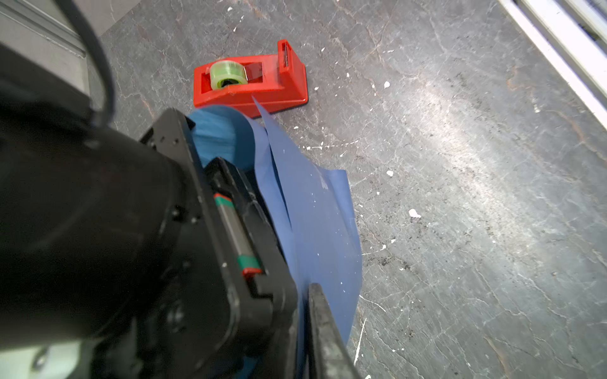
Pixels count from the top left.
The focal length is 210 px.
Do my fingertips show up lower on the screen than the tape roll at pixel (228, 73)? Yes.
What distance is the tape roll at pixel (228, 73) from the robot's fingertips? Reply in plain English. From the fingertips, the distance to the tape roll at pixel (228, 73) comes to 10.6 inches.
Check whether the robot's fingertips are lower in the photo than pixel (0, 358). No.
